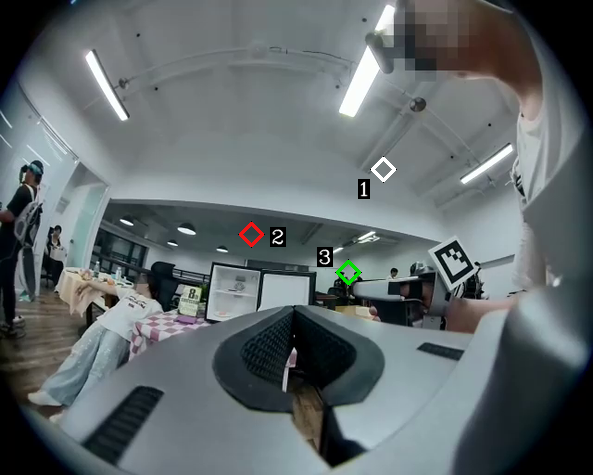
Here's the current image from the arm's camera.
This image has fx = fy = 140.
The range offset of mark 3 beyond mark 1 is 2.3 meters.
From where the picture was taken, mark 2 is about 5.0 meters away.
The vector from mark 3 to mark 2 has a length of 3.8 meters.
